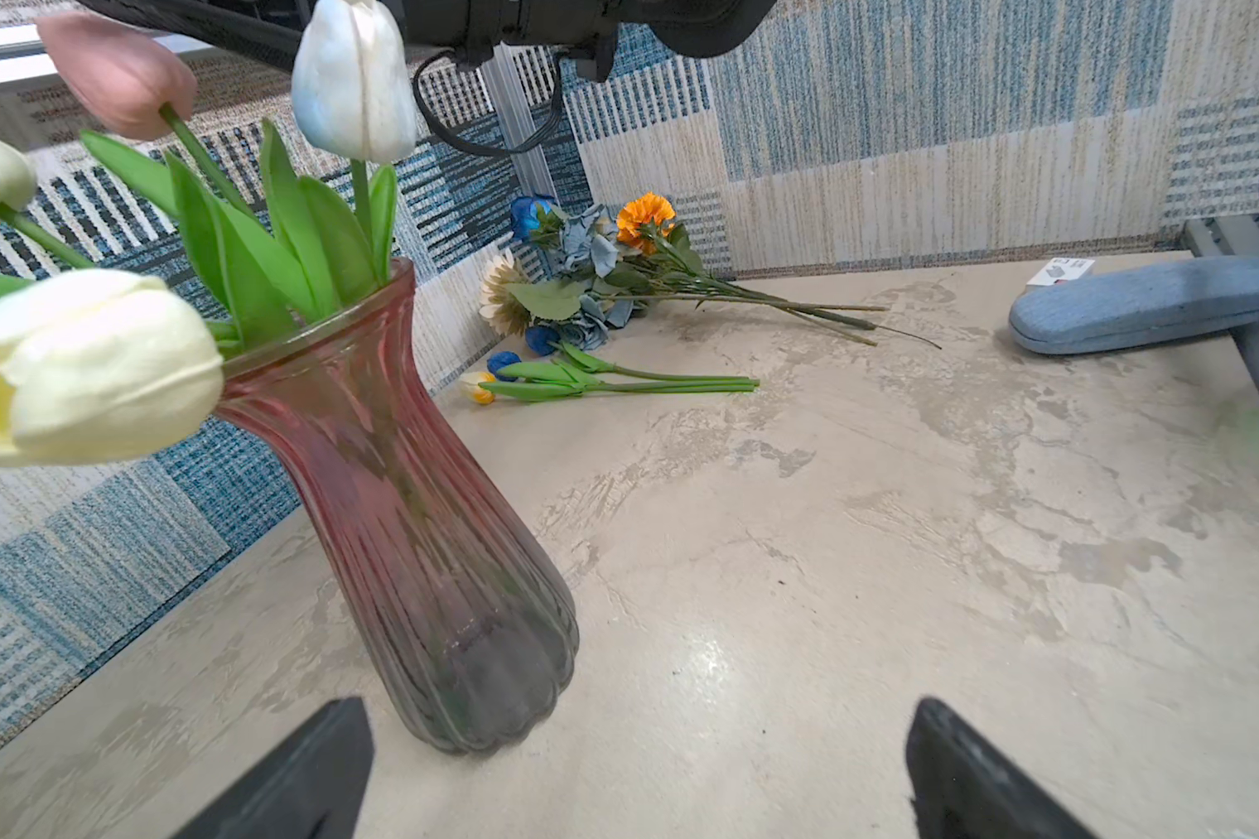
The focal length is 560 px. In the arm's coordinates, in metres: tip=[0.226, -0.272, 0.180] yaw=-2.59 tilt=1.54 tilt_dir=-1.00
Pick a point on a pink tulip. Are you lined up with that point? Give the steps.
Pink tulip: pixel (118, 72)
Where the gripper would land if lowered vertically: below the picture
Gap right in the picture ≈ -0.153 m
Gap up in the picture ≈ 0.182 m
Picture right, in the arm's axes = (cos(yaw), sin(yaw)) = (cos(-2.59), sin(-2.59)) = (-0.852, -0.524)
Picture up, in the arm's axes = (-sin(yaw), cos(yaw)) = (0.524, -0.852)
Move = gap right * picture right + gap up * picture up = -0.153 * (-0.852, -0.524) + 0.182 * (0.524, -0.852) = (0.226, -0.075) m
Goal = tip + move = (0.226, -0.272) + (0.226, -0.075) = (0.452, -0.347) m
Length of the move = sqrt(0.226^2 + (-0.075)^2) = 0.238 m
Lined up (within 0.02 m)? 0.238 >= 0.02, so no
